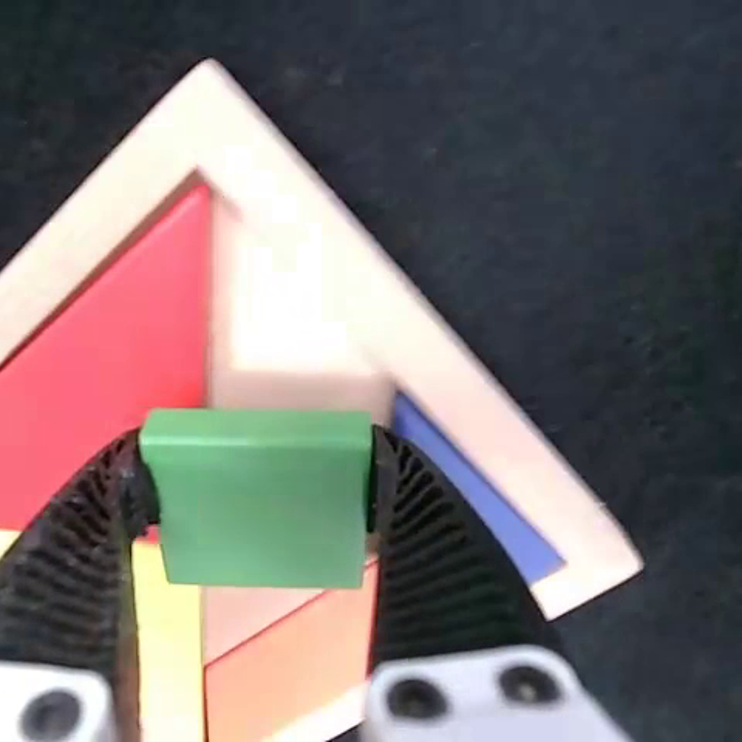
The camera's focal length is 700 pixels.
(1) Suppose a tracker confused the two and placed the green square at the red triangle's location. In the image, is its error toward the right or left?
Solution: Left.
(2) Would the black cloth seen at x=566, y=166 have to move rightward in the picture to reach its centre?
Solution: No.
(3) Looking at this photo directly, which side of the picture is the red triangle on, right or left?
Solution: Left.
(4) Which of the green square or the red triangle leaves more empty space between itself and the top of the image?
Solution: The green square.
